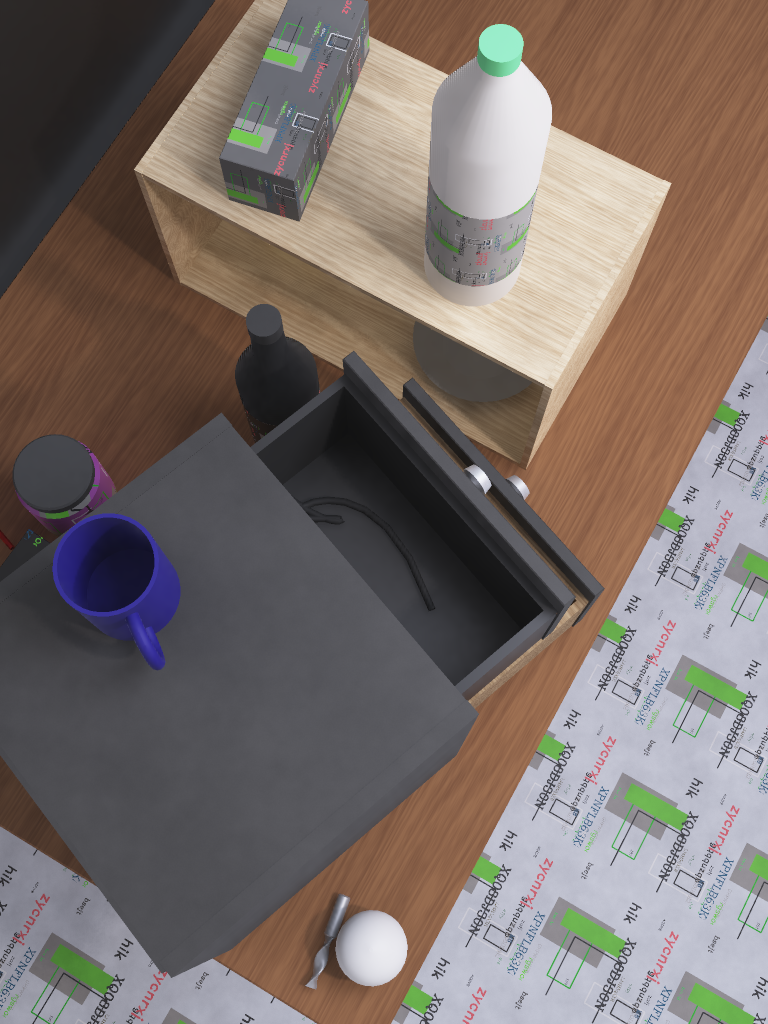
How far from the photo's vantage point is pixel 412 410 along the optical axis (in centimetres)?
119.7

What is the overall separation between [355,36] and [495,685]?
0.608 m

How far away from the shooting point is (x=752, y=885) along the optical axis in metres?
1.940

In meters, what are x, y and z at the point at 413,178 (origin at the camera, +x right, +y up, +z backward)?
(0.027, 0.310, -1.155)

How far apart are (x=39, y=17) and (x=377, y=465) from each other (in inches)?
22.36

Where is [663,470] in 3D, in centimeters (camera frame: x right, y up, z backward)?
(29.6, 4.4, -131.6)

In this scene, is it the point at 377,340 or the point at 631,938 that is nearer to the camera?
the point at 377,340

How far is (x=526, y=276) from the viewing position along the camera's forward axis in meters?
1.127

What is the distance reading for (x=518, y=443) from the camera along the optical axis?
1.317m

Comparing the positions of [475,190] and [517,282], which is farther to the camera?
[517,282]

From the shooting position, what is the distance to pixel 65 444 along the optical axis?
1216mm

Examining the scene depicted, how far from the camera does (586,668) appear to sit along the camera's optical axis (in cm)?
203.7

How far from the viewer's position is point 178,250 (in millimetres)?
1325

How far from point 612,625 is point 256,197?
1.154 metres

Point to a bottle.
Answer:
[273, 372]

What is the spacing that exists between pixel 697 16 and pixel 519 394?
533 millimetres

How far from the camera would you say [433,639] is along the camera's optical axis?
42.82 inches
